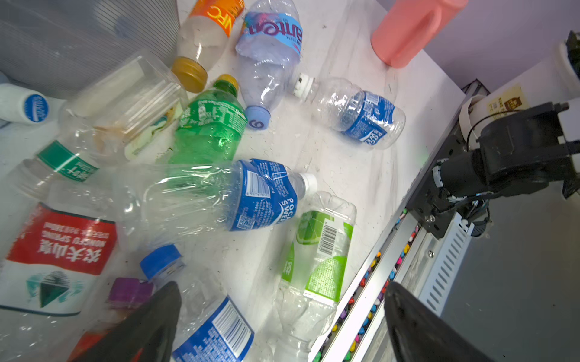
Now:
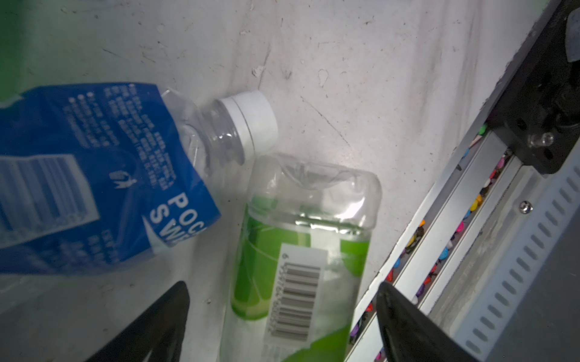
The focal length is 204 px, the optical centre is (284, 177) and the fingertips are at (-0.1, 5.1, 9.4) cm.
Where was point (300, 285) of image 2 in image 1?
[330, 233]
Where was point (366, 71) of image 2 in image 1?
[349, 174]
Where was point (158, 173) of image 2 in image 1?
[281, 191]
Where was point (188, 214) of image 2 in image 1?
[291, 205]
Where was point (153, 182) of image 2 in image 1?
[280, 194]
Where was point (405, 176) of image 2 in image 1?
[368, 224]
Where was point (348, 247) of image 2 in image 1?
[346, 225]
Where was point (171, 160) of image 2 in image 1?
[285, 188]
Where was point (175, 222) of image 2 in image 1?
[288, 207]
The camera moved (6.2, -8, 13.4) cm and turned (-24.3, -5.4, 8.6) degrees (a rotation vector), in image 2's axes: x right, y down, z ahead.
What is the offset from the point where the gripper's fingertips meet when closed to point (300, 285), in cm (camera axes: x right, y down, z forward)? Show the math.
Match in image 1: (330, 233)
Lens distortion: small
Without the rotation = (330, 233) rotated by (24.3, 5.4, -8.6) degrees = (351, 136)
Shift in y = 136 - 285 = -149 px
Pixels from centre = 136 - 177 = -41 px
Depth = (focal length * move down - pixels from centre * move ahead) / shift = (204 * (-8) - (-41) * 13.4) / (-149) = (-1632 - (-549.4)) / (-149) = -1082.6 / (-149) = 7.3 cm
Right of the camera: about 0.6 cm
Down from the camera: about 3.6 cm
From the fingertips = (right, down, depth) - fingertips = (0.6, 3.6, 7.3) - (-0.1, 5.1, 9.4) = (0.7, -1.5, -2.1) cm
If I closed now, would that point be between the fingertips? no
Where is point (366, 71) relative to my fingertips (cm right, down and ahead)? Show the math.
Match in image 1: (349, 174)
Lens distortion: small
Without the rotation = (349, 174) rotated by (24.3, 5.4, -8.6) degrees = (372, 66)
Shift in x = 372 - 366 = 6 px, too small to triangulate
Depth: about 13.5 cm
Right of the camera: about 5.4 cm
Down from the camera: about -6.6 cm
From the fingertips = (right, down, depth) - fingertips = (5.4, -6.6, 13.5) - (-0.1, 5.1, 9.4) = (5.5, -11.7, 4.1) cm
If I closed now, would that point be between the fingertips? no
